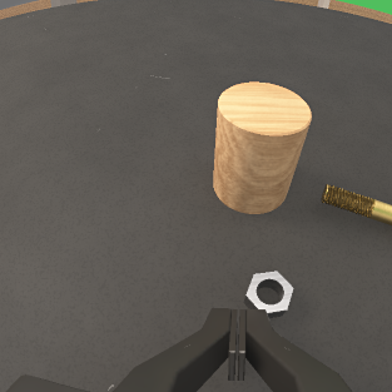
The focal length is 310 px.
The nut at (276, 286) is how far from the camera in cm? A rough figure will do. 13
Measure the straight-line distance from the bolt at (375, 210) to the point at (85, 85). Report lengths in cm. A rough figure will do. 26
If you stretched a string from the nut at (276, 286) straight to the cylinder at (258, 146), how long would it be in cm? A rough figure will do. 6
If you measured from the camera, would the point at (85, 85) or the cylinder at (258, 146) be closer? cylinder at (258, 146)
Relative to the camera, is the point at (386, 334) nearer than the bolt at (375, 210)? Yep.
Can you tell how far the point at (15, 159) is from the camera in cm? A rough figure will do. 20
